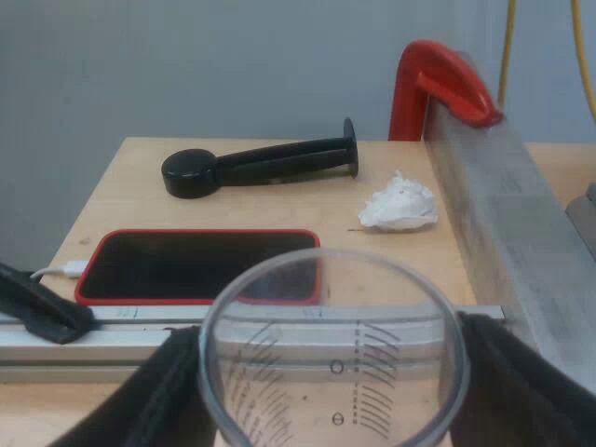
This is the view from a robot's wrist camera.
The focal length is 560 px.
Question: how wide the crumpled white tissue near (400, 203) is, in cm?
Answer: 4.8 centimetres.

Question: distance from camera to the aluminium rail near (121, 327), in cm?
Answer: 29.8 centimetres.

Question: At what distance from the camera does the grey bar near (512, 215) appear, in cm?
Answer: 33.9 centimetres.

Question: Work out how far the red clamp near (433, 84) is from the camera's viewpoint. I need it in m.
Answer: 0.462 metres.

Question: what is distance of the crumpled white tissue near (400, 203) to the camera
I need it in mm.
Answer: 390 millimetres.

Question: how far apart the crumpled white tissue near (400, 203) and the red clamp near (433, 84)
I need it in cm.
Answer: 13.0 centimetres.

